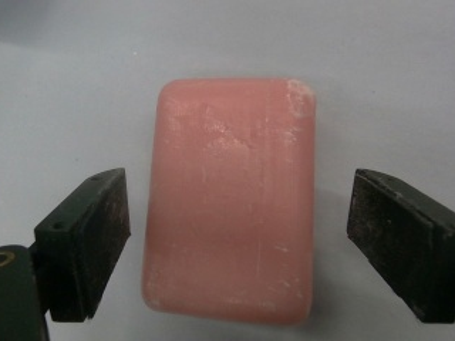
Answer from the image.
### How wide is the pink soap bar, so I know how far to open the claw? [cm] Tell me briefly.
Close to 5.1 centimeters.

### If you measured the pink soap bar with a tape, what would you get along its longest side? [cm] Answer in a sentence.
It comes to about 7.4 centimeters.

### What's the z-distance of the pink soap bar from the camera? [cm] Tell me briefly.
Maybe 9.2 centimeters.

